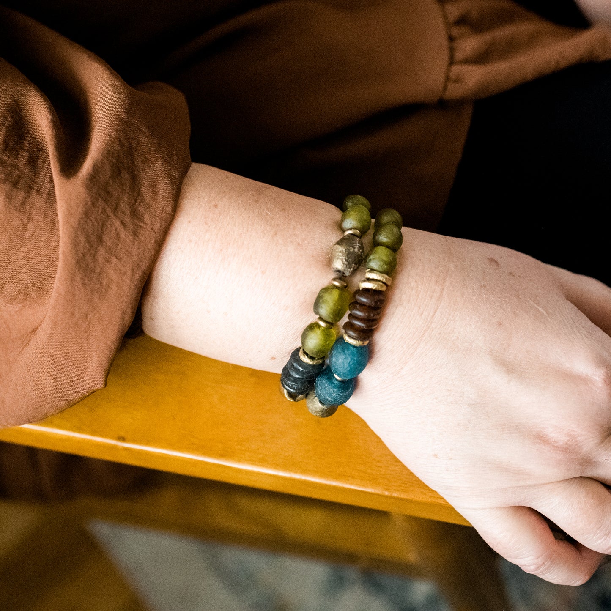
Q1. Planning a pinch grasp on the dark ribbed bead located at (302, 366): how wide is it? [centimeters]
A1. 1.1 cm

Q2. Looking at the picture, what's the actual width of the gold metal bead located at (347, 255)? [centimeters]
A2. 1.0 cm

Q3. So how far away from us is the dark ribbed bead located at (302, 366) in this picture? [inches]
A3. 8.2 in

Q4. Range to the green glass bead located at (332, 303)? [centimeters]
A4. 19.6 cm

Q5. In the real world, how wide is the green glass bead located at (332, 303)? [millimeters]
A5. 11 mm

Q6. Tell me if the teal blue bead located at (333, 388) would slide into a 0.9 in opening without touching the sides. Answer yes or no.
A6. yes

